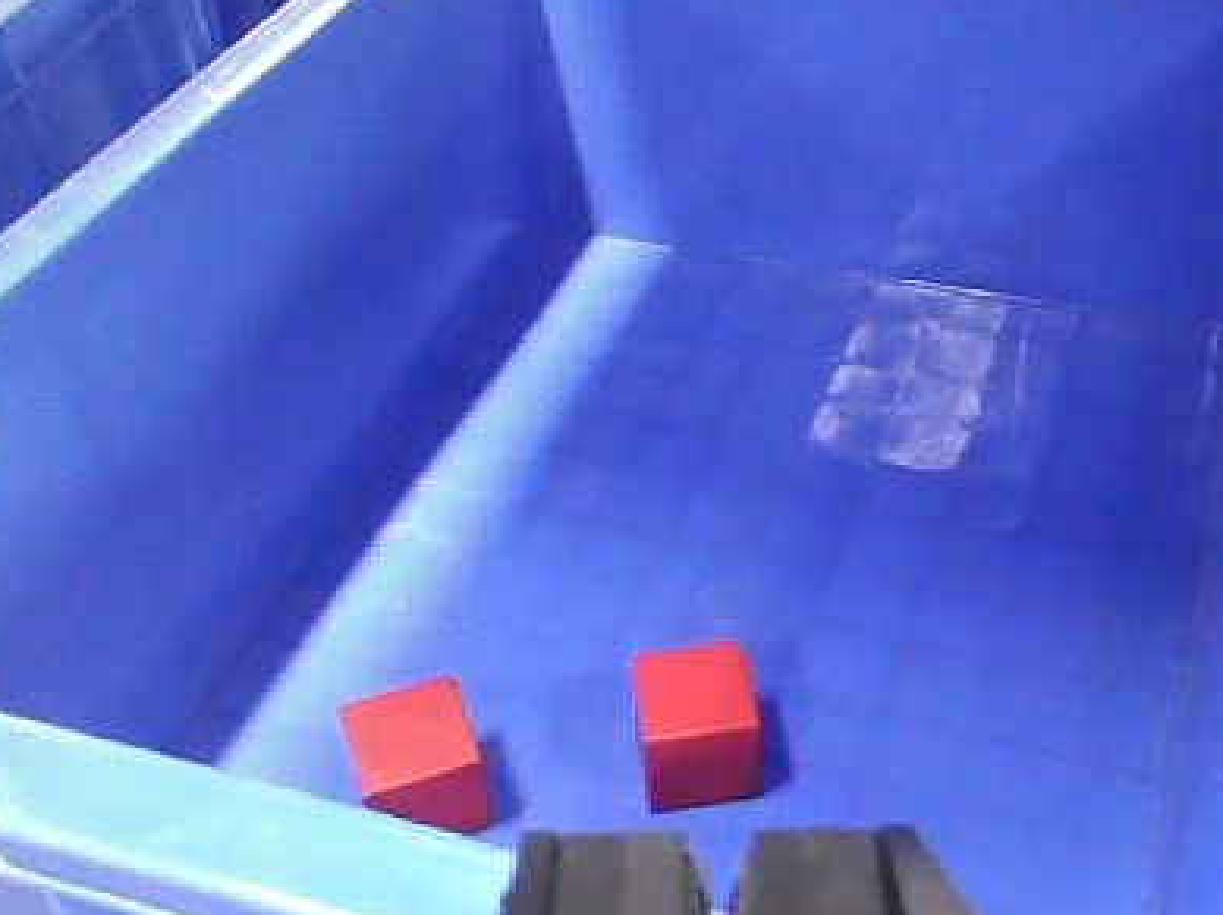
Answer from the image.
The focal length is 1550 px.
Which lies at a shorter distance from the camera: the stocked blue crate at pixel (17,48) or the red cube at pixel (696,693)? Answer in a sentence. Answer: Depth-wise, of the stocked blue crate at pixel (17,48) and the red cube at pixel (696,693), the nearer is the red cube.
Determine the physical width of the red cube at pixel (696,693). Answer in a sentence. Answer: To grasp the red cube at pixel (696,693), the gripper must open about 3.5 centimetres.
